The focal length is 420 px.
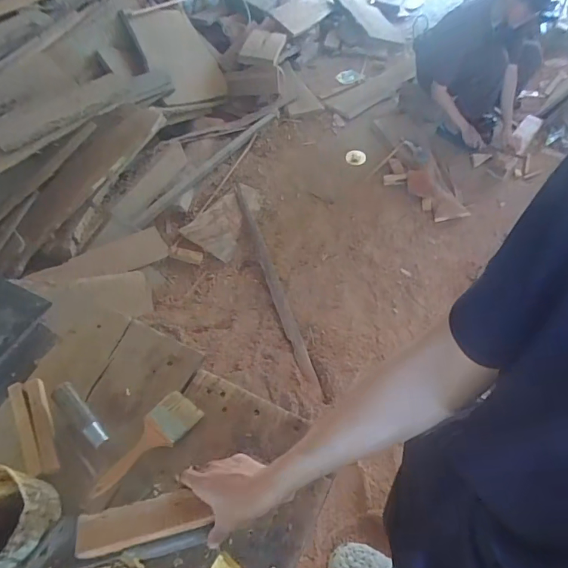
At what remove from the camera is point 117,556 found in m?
0.570

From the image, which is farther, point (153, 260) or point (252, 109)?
point (252, 109)

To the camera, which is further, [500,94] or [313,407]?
[500,94]

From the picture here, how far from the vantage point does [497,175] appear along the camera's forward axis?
2308mm

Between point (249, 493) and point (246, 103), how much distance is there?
95.80 inches

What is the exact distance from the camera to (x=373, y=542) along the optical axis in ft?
4.114

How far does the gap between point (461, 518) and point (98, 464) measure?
513 millimetres

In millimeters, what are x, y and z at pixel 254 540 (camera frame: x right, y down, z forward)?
(-42, 361, 589)

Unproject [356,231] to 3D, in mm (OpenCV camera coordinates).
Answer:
(351, -253, 2062)

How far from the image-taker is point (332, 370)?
1585 millimetres

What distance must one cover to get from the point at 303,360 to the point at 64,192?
108.2cm

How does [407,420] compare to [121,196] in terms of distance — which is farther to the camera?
[121,196]

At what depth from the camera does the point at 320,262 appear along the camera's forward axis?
6.413 ft

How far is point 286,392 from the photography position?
151.7cm

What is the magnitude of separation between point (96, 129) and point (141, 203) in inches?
14.99

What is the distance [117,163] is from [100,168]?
68 millimetres

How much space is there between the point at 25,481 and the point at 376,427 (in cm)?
45.6

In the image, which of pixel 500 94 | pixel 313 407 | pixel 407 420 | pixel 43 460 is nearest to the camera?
pixel 407 420

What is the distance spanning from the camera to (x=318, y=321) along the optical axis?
1.757 metres

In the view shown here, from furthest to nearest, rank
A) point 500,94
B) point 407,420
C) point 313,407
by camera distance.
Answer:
point 500,94 > point 313,407 > point 407,420

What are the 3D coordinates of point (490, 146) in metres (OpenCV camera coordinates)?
(1.148, -0.762, 2.394)

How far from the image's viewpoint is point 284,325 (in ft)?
5.750

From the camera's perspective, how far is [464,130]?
8.072 feet
